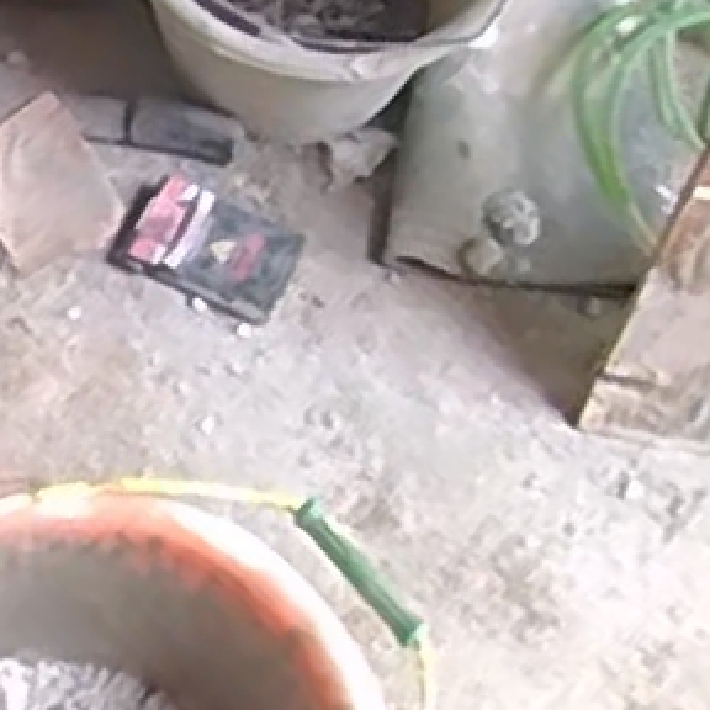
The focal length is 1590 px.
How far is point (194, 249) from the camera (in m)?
0.981
